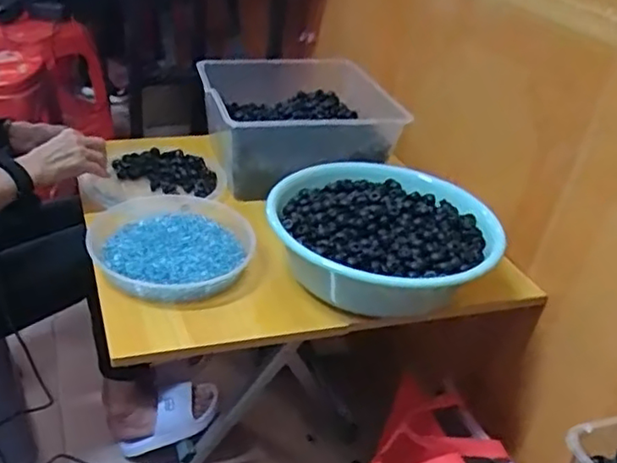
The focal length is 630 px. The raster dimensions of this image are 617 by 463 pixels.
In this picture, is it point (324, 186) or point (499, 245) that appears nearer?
point (499, 245)

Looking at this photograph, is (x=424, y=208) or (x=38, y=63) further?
(x=38, y=63)

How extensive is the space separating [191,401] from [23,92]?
0.682 metres

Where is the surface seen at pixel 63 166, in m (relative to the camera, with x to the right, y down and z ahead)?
(-0.321, -0.086, 0.802)

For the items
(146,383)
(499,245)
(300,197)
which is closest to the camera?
(499,245)

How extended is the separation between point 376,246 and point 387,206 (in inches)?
2.87

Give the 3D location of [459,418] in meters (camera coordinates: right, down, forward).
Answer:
(0.211, 0.266, 0.900)

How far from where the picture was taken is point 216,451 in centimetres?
111.1

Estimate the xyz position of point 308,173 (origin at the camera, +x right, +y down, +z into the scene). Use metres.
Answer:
(-0.003, -0.076, 0.870)

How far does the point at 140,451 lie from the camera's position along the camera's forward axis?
1054 millimetres

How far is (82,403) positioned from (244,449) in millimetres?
332

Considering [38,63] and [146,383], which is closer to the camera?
[146,383]

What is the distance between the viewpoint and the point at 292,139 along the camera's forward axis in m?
0.901

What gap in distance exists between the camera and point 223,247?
81.4 cm

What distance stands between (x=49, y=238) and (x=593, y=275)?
2.339 ft

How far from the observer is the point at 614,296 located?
78.8 cm

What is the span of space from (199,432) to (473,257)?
0.556m

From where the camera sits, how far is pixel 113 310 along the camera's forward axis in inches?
29.93

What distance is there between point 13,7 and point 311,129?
85.9cm

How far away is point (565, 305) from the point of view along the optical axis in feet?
2.772

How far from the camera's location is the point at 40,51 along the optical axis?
4.078 ft

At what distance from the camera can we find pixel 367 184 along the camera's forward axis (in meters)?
0.871

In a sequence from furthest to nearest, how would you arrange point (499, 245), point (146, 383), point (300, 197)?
point (146, 383)
point (300, 197)
point (499, 245)
